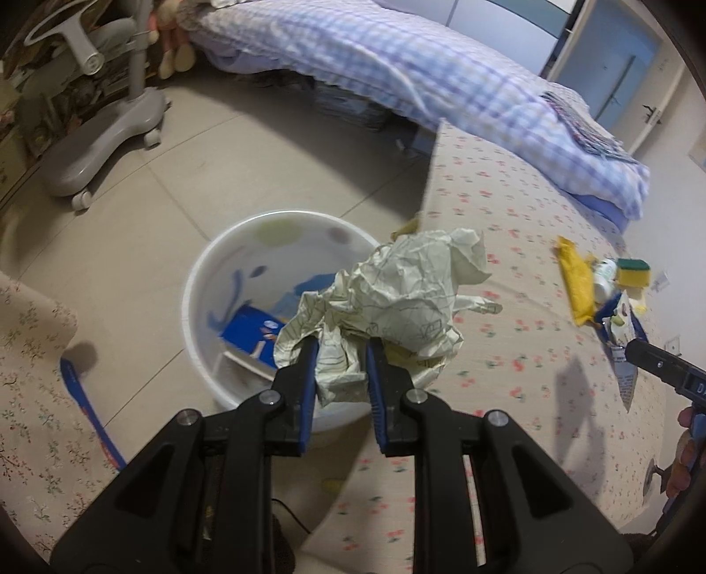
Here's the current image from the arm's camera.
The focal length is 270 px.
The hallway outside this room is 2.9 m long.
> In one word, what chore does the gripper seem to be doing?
Tidying
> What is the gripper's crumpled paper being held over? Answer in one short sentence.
The crumpled paper is held over a round white bin.
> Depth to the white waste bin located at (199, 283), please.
Looking through the camera, the white waste bin located at (199, 283) is about 7.6 inches away.
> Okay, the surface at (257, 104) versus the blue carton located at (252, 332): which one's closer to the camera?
In the comparison between the surface at (257, 104) and the blue carton located at (252, 332), the closer to the camera is the blue carton located at (252, 332).
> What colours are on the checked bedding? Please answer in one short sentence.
The checked bedding is blue and white.
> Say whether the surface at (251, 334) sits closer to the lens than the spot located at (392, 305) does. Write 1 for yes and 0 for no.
0
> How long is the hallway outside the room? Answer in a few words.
2.9 m long
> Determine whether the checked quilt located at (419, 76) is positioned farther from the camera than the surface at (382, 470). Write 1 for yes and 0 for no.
1
